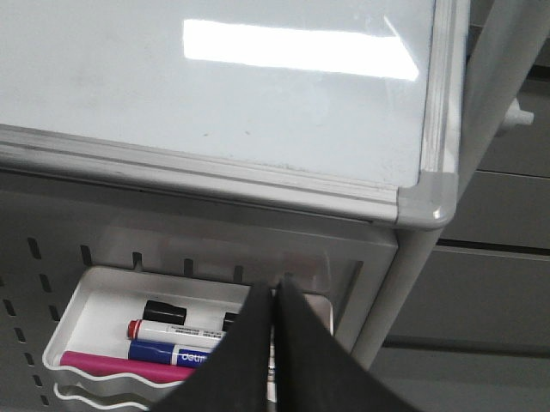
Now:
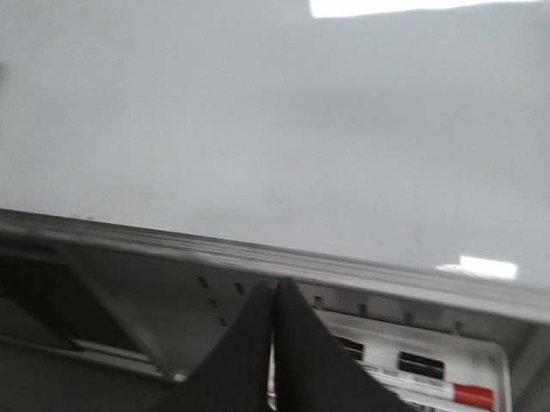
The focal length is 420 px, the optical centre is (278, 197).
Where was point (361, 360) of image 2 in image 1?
[181, 325]
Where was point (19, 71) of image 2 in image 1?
out of view
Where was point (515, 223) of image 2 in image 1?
[338, 119]
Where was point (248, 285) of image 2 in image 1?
[46, 239]
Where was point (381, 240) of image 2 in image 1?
[203, 132]
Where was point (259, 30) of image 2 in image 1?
out of view
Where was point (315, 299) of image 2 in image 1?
[134, 256]
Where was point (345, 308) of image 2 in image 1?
[169, 267]
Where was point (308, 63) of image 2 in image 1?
out of view
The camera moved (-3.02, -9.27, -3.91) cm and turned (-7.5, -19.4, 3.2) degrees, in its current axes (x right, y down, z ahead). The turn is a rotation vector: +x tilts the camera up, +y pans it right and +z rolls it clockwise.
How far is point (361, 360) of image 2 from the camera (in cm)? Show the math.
Match in image 1: (181, 325)
Lens distortion: small
With the camera's turn undone = (181, 325) rotated by (7.5, 19.4, -3.2) degrees = (331, 266)
Shift in y = 266 − 360 = -94 px
Pixels from centre = 266 − 197 = 69 px
Depth = (focal length × move down − pixels from centre × move ahead) / shift = (420 × (-9.27) − 69 × (-3.91)) / (-94) = (-3893.4 − (-269.79)) / (-94) = -3623.61 / (-94) = 38.5 cm
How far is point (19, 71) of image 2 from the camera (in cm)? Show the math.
Match in image 1: out of view, so can't triangulate
Depth ≈ 32.2 cm
